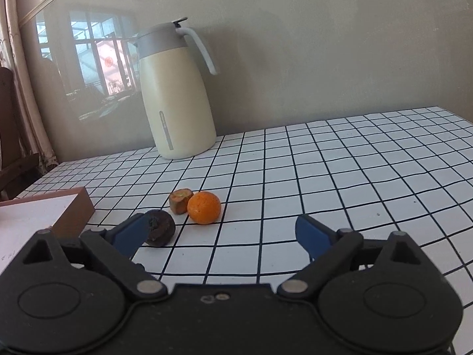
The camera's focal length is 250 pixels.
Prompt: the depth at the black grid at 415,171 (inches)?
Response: 10 inches

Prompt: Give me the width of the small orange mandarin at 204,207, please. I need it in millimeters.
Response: 38 millimeters

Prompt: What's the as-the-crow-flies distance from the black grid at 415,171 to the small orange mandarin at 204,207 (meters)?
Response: 0.28 meters

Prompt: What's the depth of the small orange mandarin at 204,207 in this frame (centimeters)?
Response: 27 centimeters

